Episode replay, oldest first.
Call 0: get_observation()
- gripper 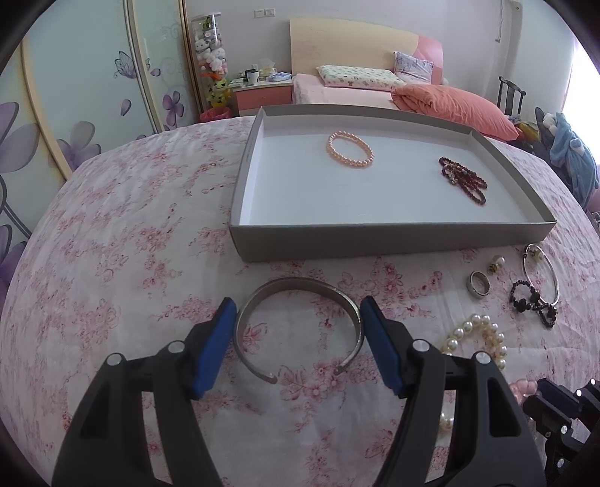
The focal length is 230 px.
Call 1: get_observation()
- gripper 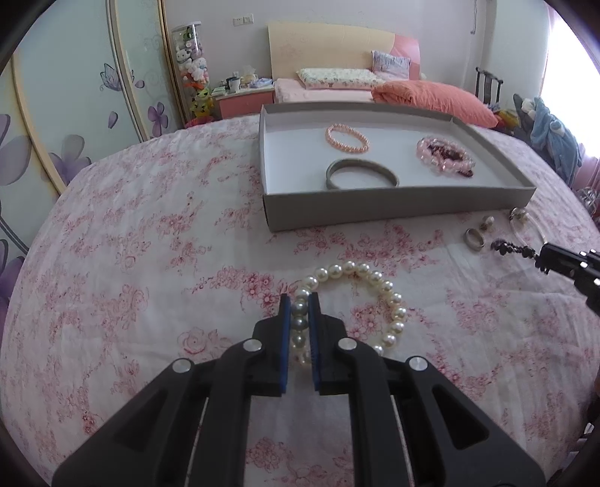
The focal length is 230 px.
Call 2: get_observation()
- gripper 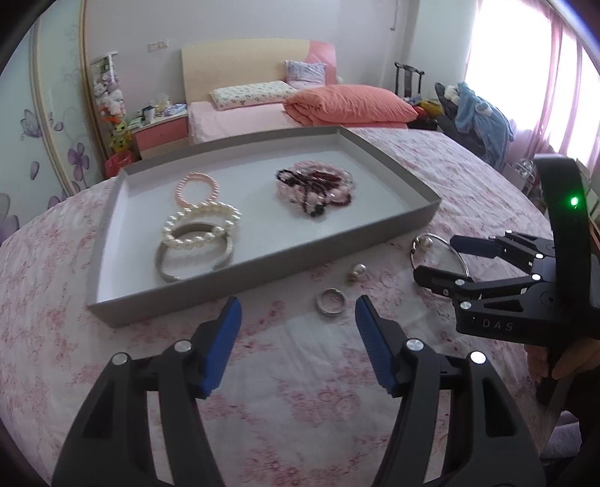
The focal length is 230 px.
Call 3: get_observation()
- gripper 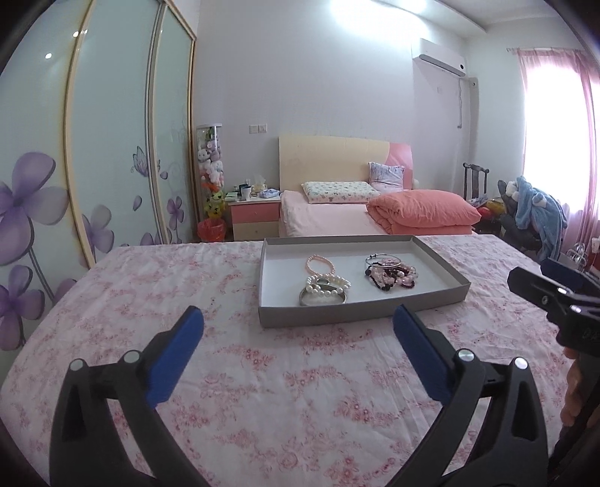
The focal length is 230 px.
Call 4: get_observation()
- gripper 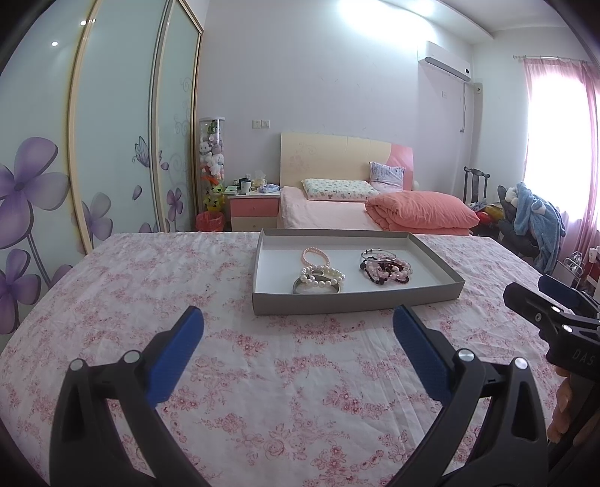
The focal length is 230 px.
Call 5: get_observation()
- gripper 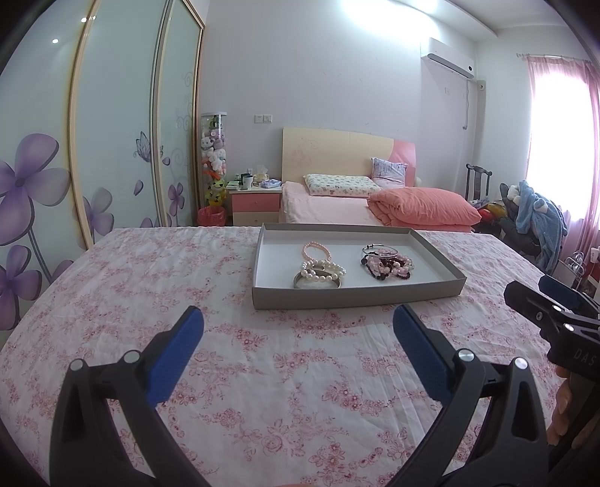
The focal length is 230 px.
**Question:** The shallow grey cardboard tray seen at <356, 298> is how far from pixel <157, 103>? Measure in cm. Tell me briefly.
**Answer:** I get 160.8 centimeters.

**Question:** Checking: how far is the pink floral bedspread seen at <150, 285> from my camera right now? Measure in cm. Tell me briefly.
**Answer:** 29.6 centimeters.

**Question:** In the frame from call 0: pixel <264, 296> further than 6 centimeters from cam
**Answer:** yes

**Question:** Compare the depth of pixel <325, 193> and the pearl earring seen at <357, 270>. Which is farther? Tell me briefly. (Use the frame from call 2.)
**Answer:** Farther: pixel <325, 193>

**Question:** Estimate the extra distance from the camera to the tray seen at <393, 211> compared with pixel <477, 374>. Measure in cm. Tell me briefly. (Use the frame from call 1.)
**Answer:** I'd say 7.3 centimeters.

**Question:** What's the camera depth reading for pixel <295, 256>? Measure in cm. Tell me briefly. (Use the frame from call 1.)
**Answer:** About 15.5 centimeters.

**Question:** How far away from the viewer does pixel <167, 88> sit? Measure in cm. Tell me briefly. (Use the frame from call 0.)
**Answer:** About 113.5 centimeters from the camera.

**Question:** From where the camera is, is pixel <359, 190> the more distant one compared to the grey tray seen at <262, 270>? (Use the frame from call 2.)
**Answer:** yes

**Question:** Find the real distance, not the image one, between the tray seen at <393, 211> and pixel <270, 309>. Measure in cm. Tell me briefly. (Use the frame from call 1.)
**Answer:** About 11.5 centimeters, straight-line.

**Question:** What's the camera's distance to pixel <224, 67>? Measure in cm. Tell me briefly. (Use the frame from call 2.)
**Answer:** Roughly 146.1 centimeters from the viewpoint.

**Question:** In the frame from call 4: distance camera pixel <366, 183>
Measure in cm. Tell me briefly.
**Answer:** The depth is 215.6 centimeters.

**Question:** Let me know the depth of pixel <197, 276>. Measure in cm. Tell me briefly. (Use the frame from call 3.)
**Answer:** Looks like 37.6 centimeters.

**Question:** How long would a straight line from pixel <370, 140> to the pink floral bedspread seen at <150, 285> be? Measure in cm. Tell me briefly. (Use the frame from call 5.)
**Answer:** My estimate is 237.8 centimeters.

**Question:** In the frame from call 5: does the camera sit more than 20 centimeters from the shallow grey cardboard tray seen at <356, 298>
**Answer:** yes

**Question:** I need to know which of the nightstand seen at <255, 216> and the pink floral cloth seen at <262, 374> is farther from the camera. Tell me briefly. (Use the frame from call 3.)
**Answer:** My answer is the nightstand.

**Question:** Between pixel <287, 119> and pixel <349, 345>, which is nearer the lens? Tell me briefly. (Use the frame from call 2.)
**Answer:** Pixel <349, 345>.

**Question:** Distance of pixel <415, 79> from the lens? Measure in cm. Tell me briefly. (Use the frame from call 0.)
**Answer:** 142.7 centimeters from the camera.

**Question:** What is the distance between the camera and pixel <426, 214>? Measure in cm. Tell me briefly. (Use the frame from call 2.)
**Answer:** Somewhere near 20.4 centimeters.

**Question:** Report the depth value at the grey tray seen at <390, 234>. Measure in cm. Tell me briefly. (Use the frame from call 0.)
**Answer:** Approximately 13.0 centimeters.

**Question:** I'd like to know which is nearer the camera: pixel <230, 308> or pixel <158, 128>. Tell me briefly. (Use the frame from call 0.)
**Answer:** Pixel <230, 308> is closer.

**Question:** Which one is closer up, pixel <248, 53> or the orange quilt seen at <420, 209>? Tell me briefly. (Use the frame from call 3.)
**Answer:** I'd say the orange quilt seen at <420, 209>.

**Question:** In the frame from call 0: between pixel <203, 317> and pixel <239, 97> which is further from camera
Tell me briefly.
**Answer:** Pixel <239, 97> sits farther back.

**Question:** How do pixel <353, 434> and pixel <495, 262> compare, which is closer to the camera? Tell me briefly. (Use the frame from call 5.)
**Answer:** Pixel <353, 434> is nearer.

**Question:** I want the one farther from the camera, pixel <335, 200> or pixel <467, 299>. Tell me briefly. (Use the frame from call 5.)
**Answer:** Pixel <335, 200>.

